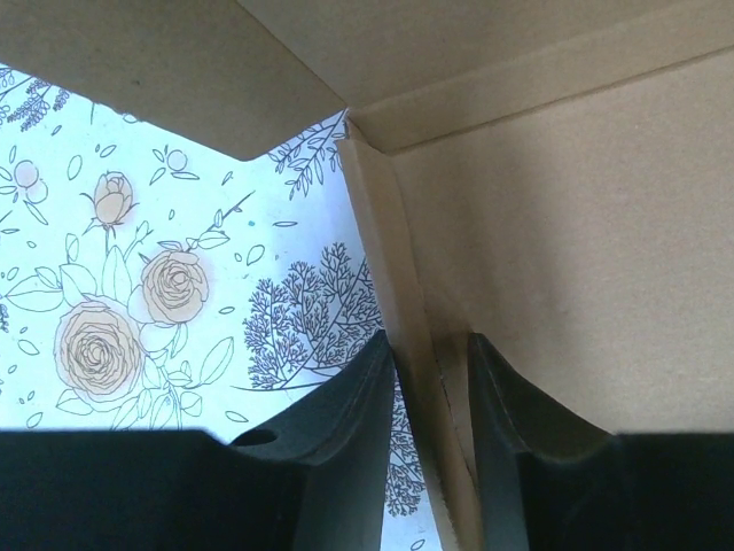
- Approach-axis distance from fingertips to the box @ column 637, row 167, please. [centimeters]
- 3.5 centimeters
- What is the lateral distance, with direction, from the gripper tips to the box? [centimeters]
- Right 5.8 centimeters
